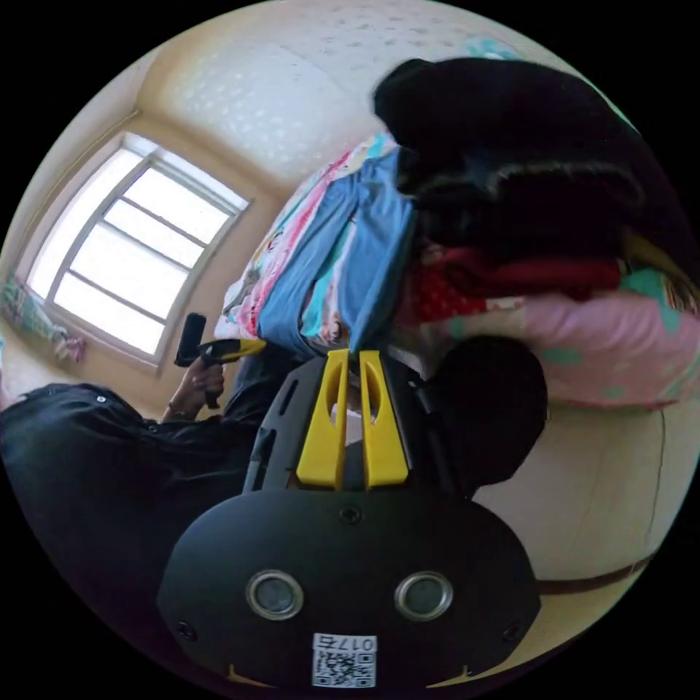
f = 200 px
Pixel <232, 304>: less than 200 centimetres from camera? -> Yes.
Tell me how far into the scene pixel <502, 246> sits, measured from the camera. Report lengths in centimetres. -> 18.1 centimetres.
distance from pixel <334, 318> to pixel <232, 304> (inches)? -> 34.1 inches.
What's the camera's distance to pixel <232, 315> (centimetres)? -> 92.7 centimetres.
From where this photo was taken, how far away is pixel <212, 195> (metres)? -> 1.587 metres.
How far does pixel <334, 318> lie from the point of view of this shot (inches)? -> 17.4 inches.
